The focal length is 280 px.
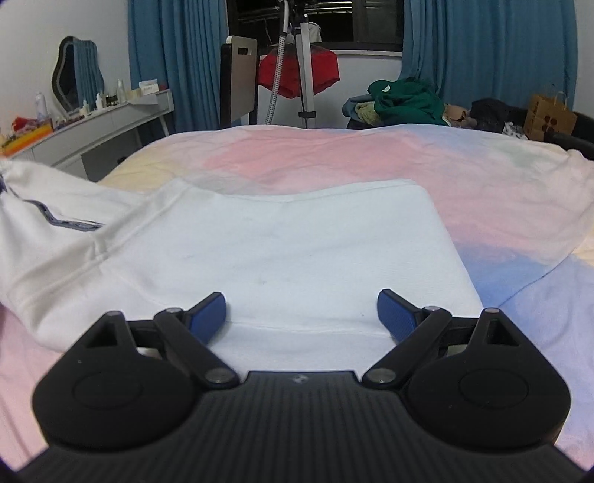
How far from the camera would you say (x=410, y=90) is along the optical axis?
1.169 metres

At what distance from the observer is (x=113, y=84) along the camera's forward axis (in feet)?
4.546

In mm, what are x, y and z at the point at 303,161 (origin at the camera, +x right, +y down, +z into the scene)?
(3, -115, 435)

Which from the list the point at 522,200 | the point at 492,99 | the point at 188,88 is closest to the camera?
the point at 522,200

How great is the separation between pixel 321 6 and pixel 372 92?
103.8 centimetres

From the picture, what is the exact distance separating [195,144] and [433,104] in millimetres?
1186

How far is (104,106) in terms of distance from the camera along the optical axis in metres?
1.235

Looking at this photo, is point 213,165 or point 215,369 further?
point 213,165

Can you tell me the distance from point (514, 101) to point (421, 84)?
72.5 centimetres

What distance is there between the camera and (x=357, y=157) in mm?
434

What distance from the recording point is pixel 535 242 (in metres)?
0.243

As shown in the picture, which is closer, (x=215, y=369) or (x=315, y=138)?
(x=215, y=369)

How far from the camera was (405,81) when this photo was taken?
1206 mm

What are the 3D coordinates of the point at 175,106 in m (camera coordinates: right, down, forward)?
(-0.881, -0.885, 1.651)

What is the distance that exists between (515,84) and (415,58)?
0.713 m

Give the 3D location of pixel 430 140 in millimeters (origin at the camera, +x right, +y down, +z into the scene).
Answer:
(245, -175, 465)

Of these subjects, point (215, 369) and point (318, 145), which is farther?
point (318, 145)

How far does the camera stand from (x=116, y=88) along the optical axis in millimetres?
1358

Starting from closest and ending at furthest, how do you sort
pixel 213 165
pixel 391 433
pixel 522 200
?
pixel 391 433
pixel 522 200
pixel 213 165

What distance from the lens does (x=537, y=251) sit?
0.751 feet

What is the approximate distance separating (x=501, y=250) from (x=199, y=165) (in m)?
0.454

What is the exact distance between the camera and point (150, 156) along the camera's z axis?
483mm

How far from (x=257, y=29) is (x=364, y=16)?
3.035ft
